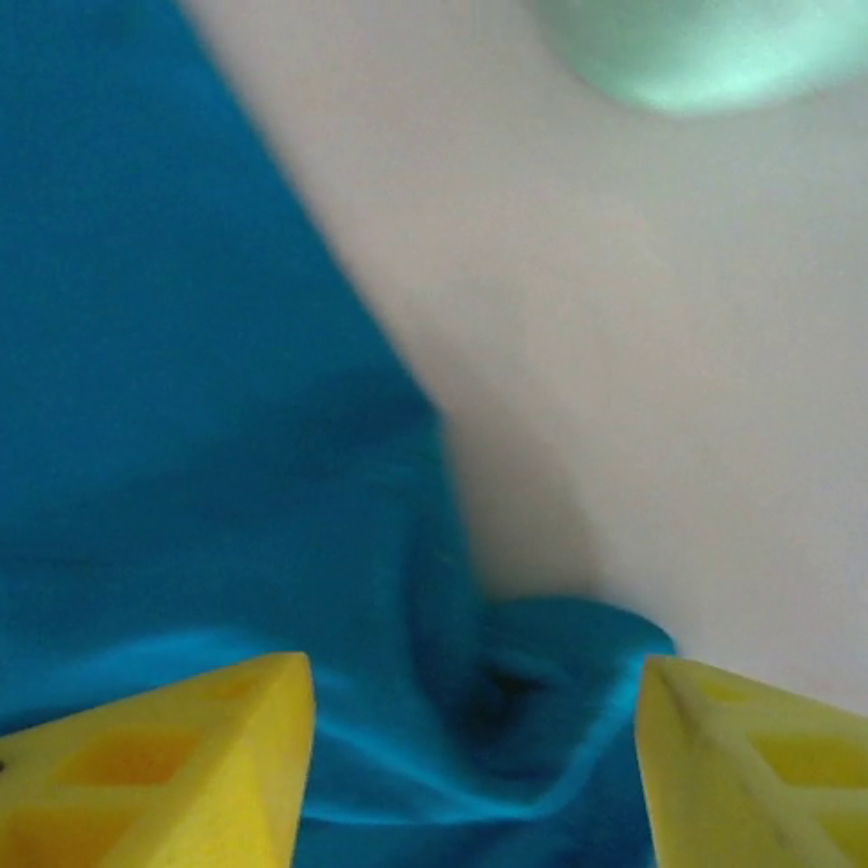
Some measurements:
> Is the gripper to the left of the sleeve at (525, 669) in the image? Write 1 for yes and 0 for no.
1
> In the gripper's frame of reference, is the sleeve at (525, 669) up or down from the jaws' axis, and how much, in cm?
The gripper should go 6.0 centimeters down.
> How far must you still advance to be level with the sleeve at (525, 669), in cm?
6.3 centimeters ahead.
